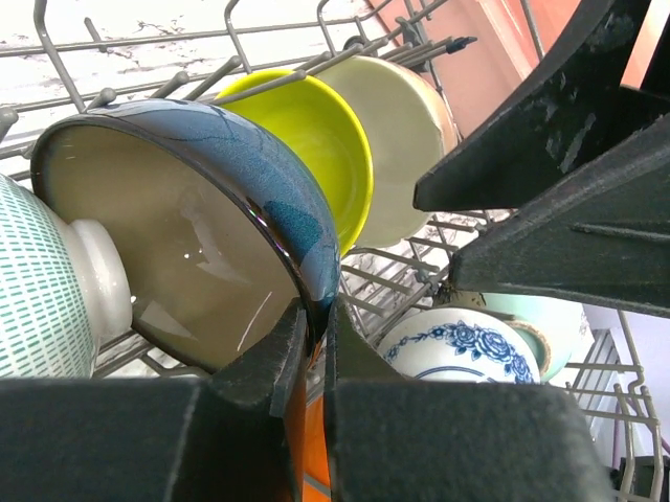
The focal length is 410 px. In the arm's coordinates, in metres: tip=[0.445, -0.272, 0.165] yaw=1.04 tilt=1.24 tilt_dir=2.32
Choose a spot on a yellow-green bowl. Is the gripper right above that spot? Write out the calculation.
Yellow-green bowl: at (304, 112)
Going straight down, the gripper lands at: (263, 317)
Offset right in the picture ≈ 0.025 m
Offset up in the picture ≈ 0.118 m
Picture right, in the arm's axes = (cos(yaw), sin(yaw)) = (cos(1.04), sin(1.04)) = (0.506, 0.862)
Picture up, in the arm's axes = (-sin(yaw), cos(yaw)) = (-0.862, 0.506)
Move = offset right × picture right + offset up × picture up = 0.025 × (0.506, 0.862) + 0.118 × (-0.862, 0.506) = (-0.089, 0.081) m
Target = tip + move = (0.445, -0.272) + (-0.089, 0.081) = (0.356, -0.191) m
Distance to move = √((-0.089)² + 0.081²) = 0.120 m
Lined up (within 0.02 m)? 0.120 ≥ 0.02, so no
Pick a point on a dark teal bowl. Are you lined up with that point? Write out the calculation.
Dark teal bowl: at (215, 214)
Going straight down, the gripper lands at: (263, 317)
Offset right in the picture ≈ -0.025 m
Offset up in the picture ≈ 0.042 m
Picture right, in the arm's axes = (cos(yaw), sin(yaw)) = (cos(1.04), sin(1.04)) = (0.506, 0.862)
Picture up, in the arm's axes = (-sin(yaw), cos(yaw)) = (-0.862, 0.506)
Move = offset right × picture right + offset up × picture up = -0.025 × (0.506, 0.862) + 0.042 × (-0.862, 0.506) = (-0.049, 0.000) m
Target = tip + move = (0.445, -0.272) + (-0.049, 0.000) = (0.396, -0.272) m
Distance to move = √((-0.049)² + 0.000²) = 0.049 m
Lined up (within 0.02 m)? 0.049 ≥ 0.02, so no
